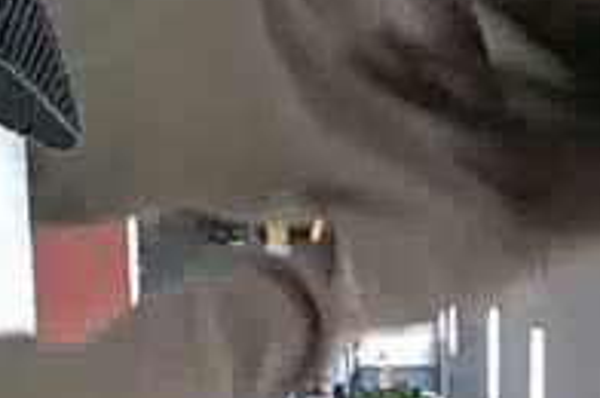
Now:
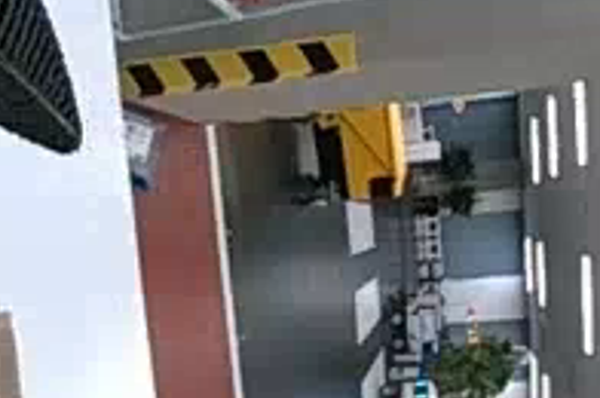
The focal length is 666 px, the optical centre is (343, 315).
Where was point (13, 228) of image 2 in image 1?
out of view
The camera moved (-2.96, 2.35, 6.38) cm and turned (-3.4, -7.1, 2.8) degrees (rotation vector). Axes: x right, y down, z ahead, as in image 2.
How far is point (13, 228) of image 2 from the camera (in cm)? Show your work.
Same point in image 1: out of view, so can't triangulate
Depth by eye ≈ 39.0 cm
